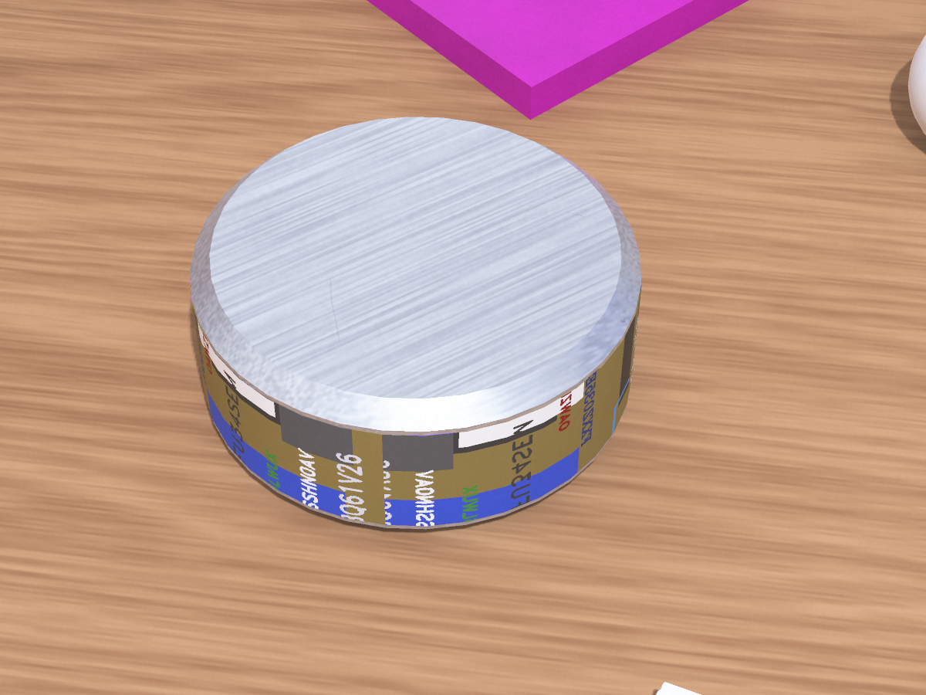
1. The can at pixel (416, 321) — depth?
about 0.335 metres
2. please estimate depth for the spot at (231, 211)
about 0.356 metres
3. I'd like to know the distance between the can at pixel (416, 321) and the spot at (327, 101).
about 0.115 metres
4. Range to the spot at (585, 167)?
about 0.419 metres
